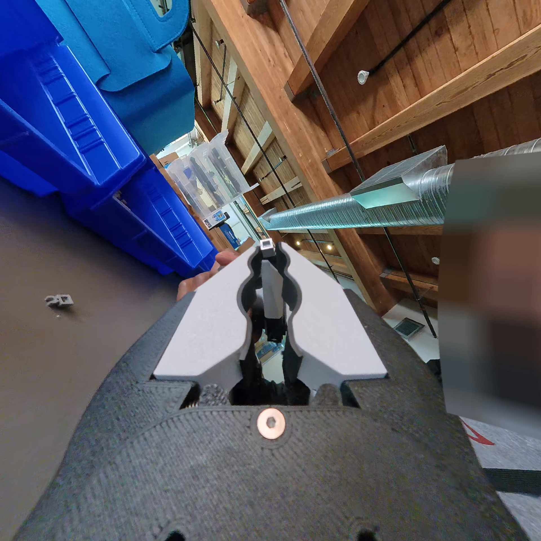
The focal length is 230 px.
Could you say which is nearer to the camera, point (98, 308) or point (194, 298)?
point (194, 298)

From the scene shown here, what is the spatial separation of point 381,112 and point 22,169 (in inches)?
137.79

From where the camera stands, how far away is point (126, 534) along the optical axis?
37 millimetres

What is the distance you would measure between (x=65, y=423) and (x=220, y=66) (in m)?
6.495

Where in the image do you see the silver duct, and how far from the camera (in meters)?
(351, 210), 2.782 meters

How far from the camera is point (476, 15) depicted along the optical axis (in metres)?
1.668

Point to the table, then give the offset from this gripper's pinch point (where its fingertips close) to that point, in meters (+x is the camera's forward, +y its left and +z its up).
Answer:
(58, 366), offset (-0.024, 0.120, -0.070)

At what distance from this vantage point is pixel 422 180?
5.891ft

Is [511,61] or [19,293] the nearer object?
[19,293]

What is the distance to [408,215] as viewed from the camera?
206.3 centimetres

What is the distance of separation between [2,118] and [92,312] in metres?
0.142

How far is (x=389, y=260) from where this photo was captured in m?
4.424

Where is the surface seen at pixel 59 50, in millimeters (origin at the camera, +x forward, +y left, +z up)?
(302, 281, 294)

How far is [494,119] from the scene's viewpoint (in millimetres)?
1924

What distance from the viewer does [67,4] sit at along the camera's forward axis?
0.360 meters

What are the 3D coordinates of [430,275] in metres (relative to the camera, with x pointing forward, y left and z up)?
(3.718, -2.615, -0.076)

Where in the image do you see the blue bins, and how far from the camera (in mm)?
(96,140), 240 mm

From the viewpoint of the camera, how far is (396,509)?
0.039m

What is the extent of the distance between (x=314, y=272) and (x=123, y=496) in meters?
0.089

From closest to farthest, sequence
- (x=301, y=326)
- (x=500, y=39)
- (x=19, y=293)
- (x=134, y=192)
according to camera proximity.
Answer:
1. (x=301, y=326)
2. (x=19, y=293)
3. (x=134, y=192)
4. (x=500, y=39)
